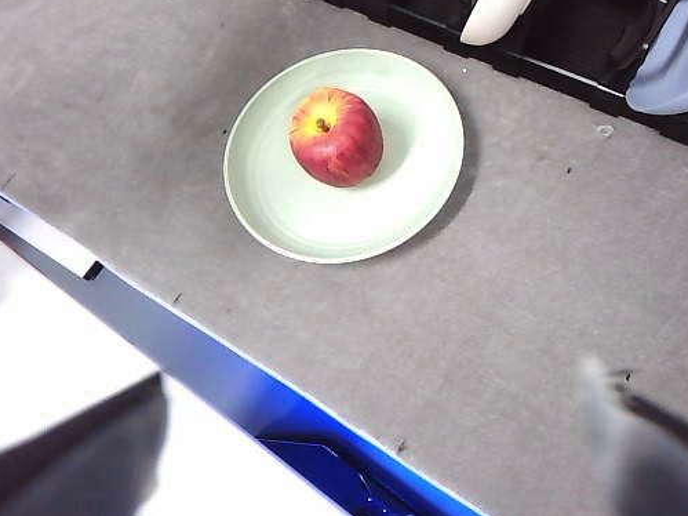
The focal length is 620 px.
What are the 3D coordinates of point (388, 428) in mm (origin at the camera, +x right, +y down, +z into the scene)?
(31, 121, 439)

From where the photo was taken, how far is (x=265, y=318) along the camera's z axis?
49.3 centimetres

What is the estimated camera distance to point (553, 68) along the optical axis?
495 millimetres

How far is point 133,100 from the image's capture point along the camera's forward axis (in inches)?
23.91

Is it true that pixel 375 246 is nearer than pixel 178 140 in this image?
Yes

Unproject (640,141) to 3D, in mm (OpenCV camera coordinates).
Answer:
(232, -91, 478)

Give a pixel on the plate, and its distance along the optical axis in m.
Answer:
(344, 225), 0.505 m

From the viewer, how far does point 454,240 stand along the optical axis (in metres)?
0.483

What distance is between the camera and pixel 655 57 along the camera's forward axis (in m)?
0.480

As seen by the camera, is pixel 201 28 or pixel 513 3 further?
pixel 201 28

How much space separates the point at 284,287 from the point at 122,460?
393mm

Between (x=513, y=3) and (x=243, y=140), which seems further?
(x=243, y=140)

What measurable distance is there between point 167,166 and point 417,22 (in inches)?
10.08

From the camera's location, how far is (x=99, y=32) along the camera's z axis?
651 mm

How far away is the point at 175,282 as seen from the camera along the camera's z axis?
52.2cm

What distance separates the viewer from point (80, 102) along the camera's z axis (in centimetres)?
62.0

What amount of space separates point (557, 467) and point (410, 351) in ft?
0.418

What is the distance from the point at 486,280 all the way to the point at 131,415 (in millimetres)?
383
